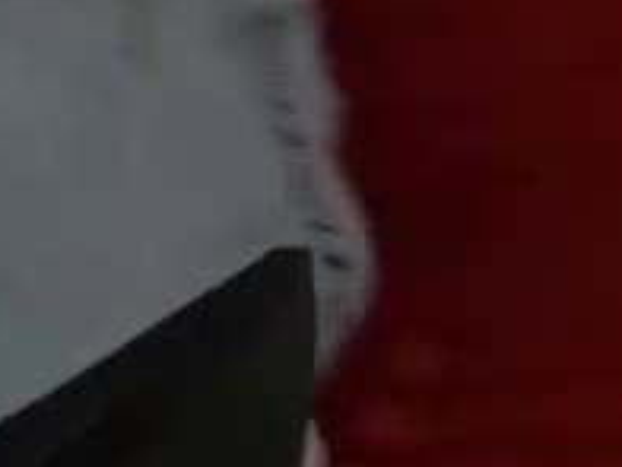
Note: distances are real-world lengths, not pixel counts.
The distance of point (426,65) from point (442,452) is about 5.2 in.
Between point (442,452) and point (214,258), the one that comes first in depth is point (214,258).
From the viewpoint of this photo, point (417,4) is 13.7 in away.
